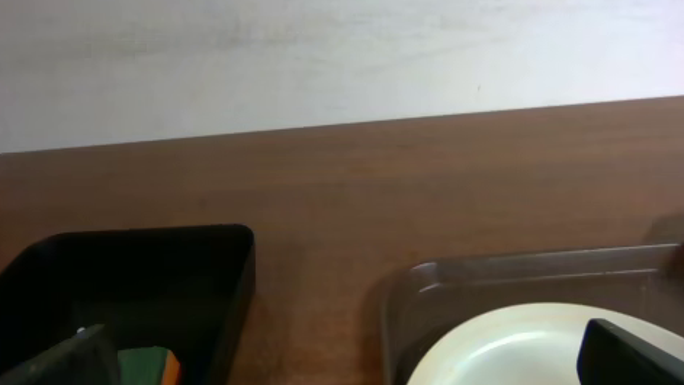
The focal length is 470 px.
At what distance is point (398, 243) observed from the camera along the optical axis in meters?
0.399

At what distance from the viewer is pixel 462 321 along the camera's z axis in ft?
1.044

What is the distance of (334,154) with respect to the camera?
55.1cm

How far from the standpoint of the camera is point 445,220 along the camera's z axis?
0.419 m

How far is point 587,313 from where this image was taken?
294mm

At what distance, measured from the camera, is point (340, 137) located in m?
0.588

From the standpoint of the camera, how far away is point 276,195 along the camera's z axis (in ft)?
1.596

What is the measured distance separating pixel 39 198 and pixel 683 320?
611 millimetres

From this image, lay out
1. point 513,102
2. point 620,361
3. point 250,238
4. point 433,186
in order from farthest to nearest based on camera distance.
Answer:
point 513,102 → point 433,186 → point 250,238 → point 620,361

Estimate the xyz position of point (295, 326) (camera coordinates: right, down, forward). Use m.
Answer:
(-0.032, 0.093, 0.331)

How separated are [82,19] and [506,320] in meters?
0.565

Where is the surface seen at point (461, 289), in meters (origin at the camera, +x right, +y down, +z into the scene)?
(0.087, 0.071, 0.343)

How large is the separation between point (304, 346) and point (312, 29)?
38.4 centimetres

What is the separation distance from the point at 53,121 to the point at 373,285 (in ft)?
1.682

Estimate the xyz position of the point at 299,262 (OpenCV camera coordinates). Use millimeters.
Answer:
(-34, 57, 390)

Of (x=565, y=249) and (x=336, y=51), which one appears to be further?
(x=336, y=51)

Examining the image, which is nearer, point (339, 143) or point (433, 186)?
point (433, 186)

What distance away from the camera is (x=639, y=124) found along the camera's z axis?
0.536 m

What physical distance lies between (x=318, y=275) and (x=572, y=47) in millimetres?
431

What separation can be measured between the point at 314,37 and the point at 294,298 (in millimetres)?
338

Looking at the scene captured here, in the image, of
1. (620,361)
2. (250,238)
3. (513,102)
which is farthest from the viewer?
(513,102)

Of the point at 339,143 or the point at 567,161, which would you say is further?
the point at 339,143

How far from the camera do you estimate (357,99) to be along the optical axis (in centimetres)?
60.4
